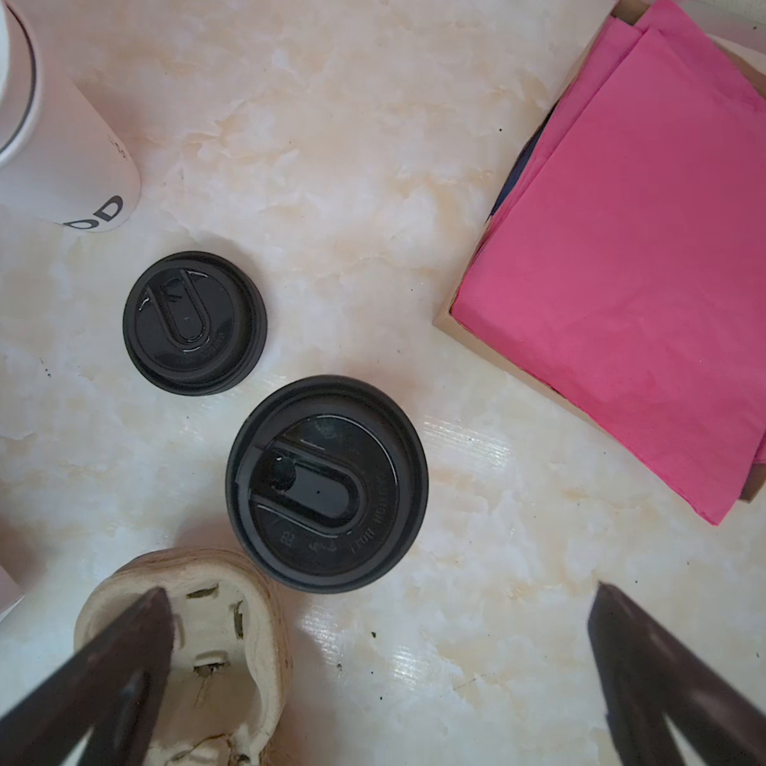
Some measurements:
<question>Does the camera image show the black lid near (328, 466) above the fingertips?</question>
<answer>yes</answer>
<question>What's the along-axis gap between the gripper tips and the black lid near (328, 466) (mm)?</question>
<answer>78 millimetres</answer>
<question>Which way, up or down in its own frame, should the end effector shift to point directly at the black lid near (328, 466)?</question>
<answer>down</answer>
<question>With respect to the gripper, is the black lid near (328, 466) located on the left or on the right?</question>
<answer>left</answer>
